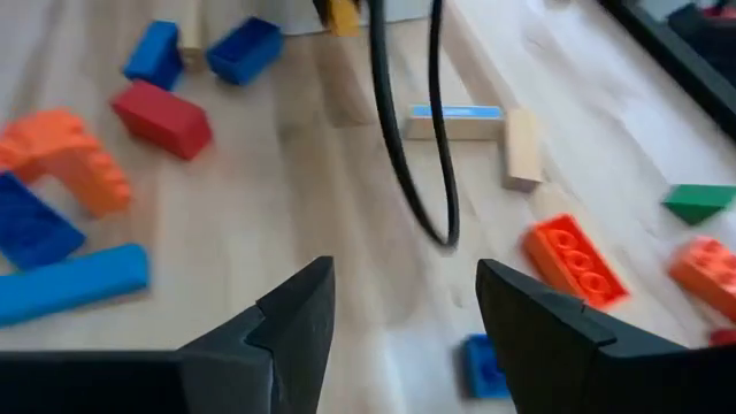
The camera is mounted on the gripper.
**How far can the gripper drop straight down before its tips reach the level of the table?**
0.126 metres.

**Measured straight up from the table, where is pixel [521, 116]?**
0.015 metres.

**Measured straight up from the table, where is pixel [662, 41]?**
0.017 metres.

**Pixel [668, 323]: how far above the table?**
0.000 metres.

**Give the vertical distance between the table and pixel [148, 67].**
0.032 metres.

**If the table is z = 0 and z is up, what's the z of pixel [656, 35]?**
0.016 metres.

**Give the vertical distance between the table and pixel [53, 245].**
0.016 metres.

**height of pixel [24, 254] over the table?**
0.022 metres.

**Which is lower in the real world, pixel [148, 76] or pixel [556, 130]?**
Pixel [556, 130].

